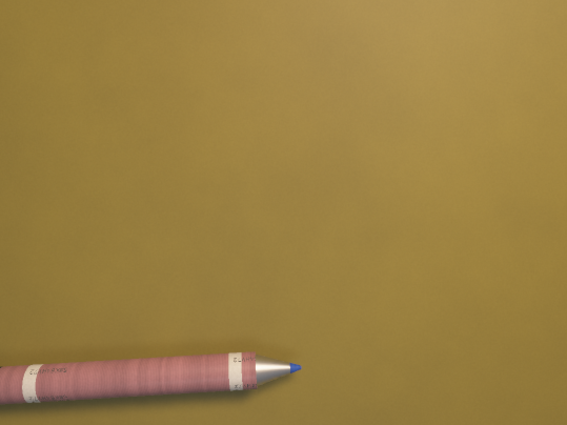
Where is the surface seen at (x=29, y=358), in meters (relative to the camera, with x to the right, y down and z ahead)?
(-0.105, 0.060, 0.194)

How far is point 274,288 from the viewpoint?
0.199 meters

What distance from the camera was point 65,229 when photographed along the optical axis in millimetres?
193

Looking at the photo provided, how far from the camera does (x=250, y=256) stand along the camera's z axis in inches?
7.79

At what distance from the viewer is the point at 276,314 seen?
7.85 inches

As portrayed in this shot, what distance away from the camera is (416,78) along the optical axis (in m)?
0.199

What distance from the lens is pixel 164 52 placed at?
7.58 inches

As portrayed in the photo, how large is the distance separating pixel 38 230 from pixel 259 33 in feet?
0.393

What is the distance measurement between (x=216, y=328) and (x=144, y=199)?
61 millimetres

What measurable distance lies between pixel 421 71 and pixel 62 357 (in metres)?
0.188

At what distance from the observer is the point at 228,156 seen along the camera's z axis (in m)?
0.196

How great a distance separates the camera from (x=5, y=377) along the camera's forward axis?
0.182 metres

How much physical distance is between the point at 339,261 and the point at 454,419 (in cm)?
8.3

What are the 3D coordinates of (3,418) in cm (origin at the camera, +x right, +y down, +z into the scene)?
(-11.7, 8.6, 19.5)
